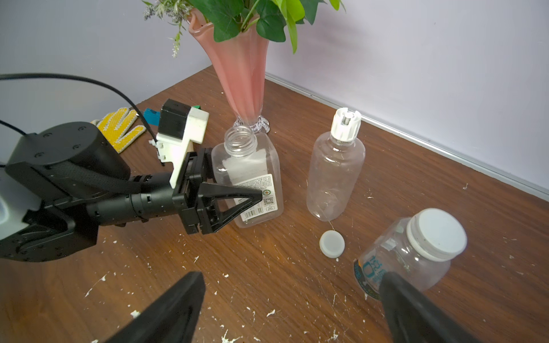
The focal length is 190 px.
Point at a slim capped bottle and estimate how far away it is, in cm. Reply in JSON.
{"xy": [336, 171], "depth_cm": 26.3}
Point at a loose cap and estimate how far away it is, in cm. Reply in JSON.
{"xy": [332, 243], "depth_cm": 32.7}
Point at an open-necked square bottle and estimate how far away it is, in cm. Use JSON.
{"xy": [250, 166], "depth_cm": 25.4}
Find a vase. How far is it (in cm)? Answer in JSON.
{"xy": [240, 77], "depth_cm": 35.0}
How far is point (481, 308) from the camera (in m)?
0.276
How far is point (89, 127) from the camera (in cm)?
20.4
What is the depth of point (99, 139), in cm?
19.9
